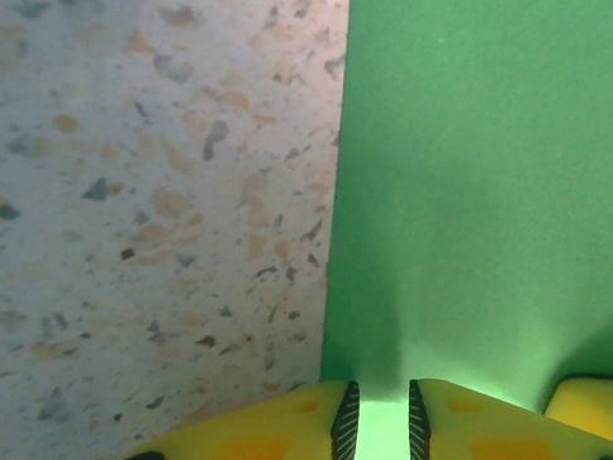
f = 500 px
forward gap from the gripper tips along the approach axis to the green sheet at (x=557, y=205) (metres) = 0.006
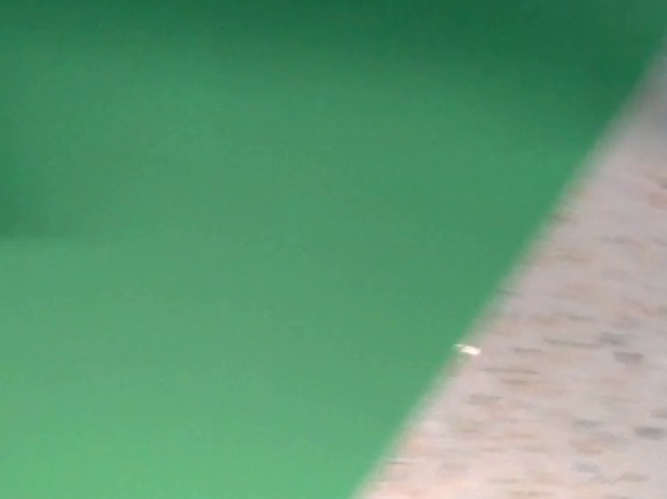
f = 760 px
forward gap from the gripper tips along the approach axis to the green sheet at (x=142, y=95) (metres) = 0.043
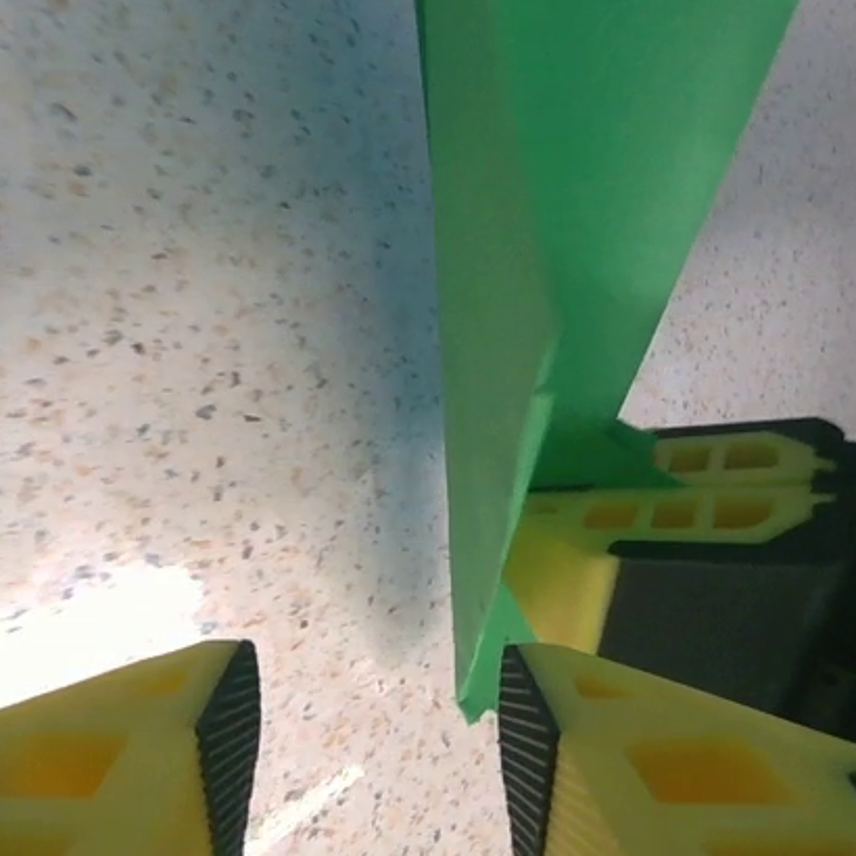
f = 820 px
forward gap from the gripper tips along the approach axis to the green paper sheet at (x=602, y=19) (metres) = 0.061
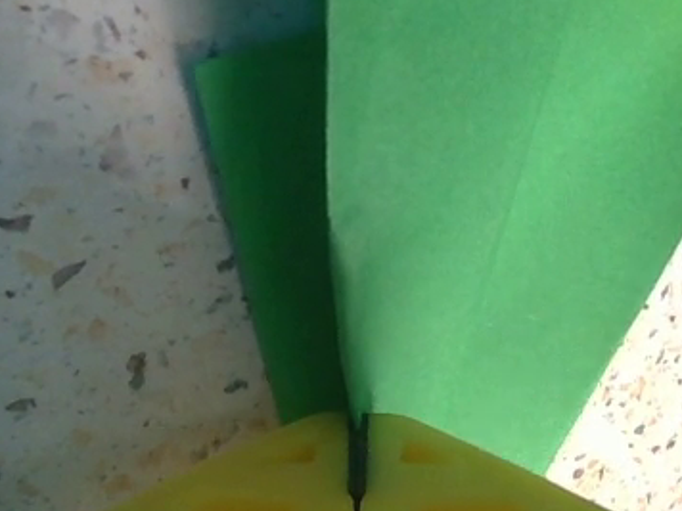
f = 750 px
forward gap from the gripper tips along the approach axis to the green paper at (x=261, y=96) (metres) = 0.011
